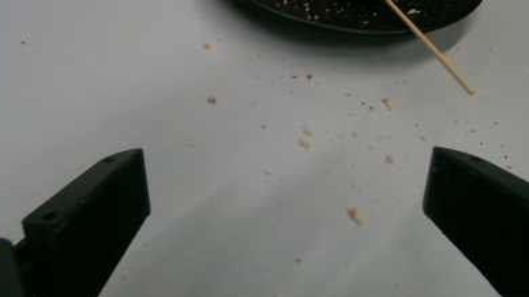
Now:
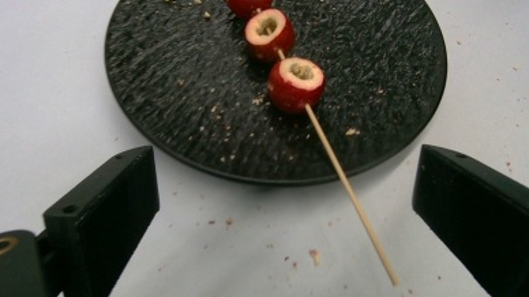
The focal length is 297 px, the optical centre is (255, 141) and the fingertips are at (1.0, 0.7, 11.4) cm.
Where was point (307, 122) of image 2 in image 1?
[376, 4]
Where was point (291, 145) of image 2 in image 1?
[362, 17]
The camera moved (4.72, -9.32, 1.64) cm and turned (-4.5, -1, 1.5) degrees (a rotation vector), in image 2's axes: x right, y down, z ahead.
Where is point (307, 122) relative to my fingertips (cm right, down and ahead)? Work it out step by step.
Same point in image 1: (376, 4)
Lens distortion: small
Corrected for the turn = (376, 4) rotated by (4.5, 1, -1.5) degrees = (383, -30)
Parallax in y = -30 - 122 = -152 px
Pixels from centre = -30 - 141 = -171 px
Depth = (focal length · move down - pixels from centre · move ahead) / parallax = (297 · (-9.32) - (-171) · 1.64) / (-152) = (-2768.04 - (-280.44)) / (-152) = -2487.6 / (-152) = 16.4 cm
Right of the camera = (x - centre x) · depth / focal length = (307 - 255) · 16.4 / 297 = 2.9 cm
Down from the camera = (y - centre y) · depth / focal length = (122 - 141) · 16.4 / 297 = -1.0 cm
Offset = (right, down, depth) - fingertips = (2.9, -1.0, 16.4) - (1.0, 0.7, 11.4) = (1.9, -1.7, 5.0) cm
Is that point where the fingertips would close? no
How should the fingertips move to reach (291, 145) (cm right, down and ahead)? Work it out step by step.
Same point in image 1: (362, 17)
Lens distortion: small
Corrected for the turn = (362, 17) rotated by (4.5, 1, -1.5) degrees = (368, -15)
Parallax in y = -15 - 145 = -160 px
Pixels from centre = -15 - 141 = -156 px
Depth = (focal length · move down - pixels from centre · move ahead) / parallax = (297 · (-9.32) - (-156) · 1.64) / (-160) = (-2768.04 - (-255.84)) / (-160) = -2512.2 / (-160) = 15.7 cm
Right of the camera = (x - centre x) · depth / focal length = (291 - 255) · 15.7 / 297 = 1.9 cm
Down from the camera = (y - centre y) · depth / focal length = (145 - 141) · 15.7 / 297 = 0.2 cm
Offset = (right, down, depth) - fingertips = (1.9, 0.2, 15.7) - (1.0, 0.7, 11.4) = (0.9, -0.5, 4.3) cm
Is that point where the fingertips would close? no
